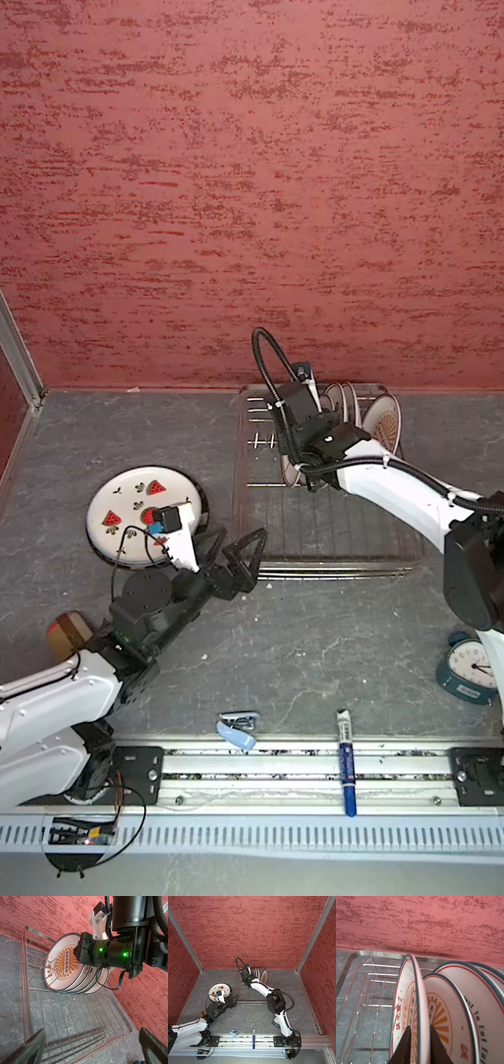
| the racked plates at pixel [90, 983] depth along approach from the jaw tips | 21.6 cm. |
| the racked plates at pixel [90, 983] side-to-side offset from the jaws | Left by 0.4 cm. |
